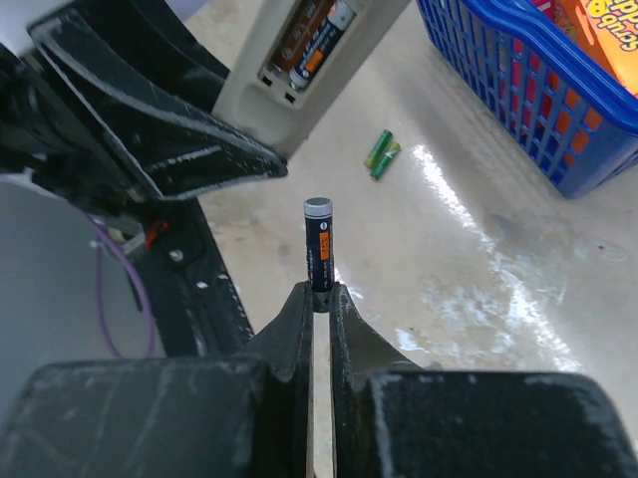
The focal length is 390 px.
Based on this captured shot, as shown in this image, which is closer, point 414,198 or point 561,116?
point 561,116

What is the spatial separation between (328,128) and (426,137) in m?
0.112

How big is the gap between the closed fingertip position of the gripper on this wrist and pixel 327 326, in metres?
0.260

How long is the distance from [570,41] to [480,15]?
44 mm

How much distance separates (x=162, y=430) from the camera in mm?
31

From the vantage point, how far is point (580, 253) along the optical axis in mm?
332

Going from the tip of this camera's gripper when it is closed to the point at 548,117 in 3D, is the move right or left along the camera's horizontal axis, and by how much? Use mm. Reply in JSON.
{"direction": "right", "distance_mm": 149}

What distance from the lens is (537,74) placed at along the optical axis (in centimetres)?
23.1

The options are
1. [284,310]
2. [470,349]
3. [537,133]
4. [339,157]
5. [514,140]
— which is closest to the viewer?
[284,310]

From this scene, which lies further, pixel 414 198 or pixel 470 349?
pixel 414 198

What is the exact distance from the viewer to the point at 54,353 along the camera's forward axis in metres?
0.515

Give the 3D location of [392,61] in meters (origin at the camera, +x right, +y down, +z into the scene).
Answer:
(0.073, -0.206, 0.437)

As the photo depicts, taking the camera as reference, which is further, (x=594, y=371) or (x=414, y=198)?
(x=414, y=198)

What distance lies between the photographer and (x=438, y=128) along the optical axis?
0.401 metres

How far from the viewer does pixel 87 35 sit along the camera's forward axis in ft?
0.574

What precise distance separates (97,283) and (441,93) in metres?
0.484

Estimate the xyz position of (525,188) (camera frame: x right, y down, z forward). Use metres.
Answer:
(0.183, -0.052, 0.359)

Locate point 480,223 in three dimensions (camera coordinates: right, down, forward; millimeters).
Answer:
(145, -20, 367)

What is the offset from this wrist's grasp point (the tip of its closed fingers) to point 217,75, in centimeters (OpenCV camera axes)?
(-5.8, -11.1, 6.3)

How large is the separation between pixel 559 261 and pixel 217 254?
35.2 cm

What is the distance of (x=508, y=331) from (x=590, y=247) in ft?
0.325

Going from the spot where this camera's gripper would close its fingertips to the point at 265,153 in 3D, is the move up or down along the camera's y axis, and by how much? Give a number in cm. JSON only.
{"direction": "up", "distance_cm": 6.5}

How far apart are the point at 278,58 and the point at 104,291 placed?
17.84 inches

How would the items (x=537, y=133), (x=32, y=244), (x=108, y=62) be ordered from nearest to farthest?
(x=108, y=62) → (x=537, y=133) → (x=32, y=244)

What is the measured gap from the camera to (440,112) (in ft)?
1.326

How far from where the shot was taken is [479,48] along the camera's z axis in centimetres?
29.6

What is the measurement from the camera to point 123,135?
202 mm
